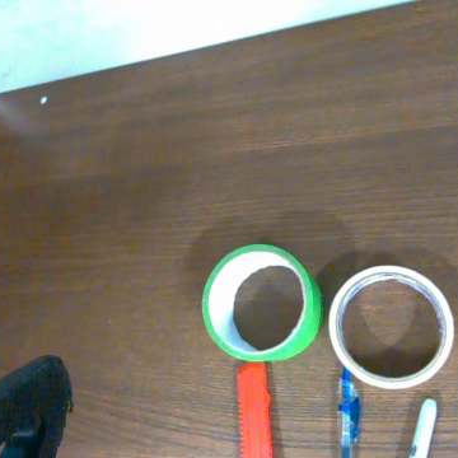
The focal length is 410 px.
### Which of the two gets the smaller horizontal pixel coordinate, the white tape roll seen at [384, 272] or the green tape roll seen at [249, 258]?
the green tape roll

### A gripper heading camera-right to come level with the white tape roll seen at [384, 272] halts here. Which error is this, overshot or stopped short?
stopped short

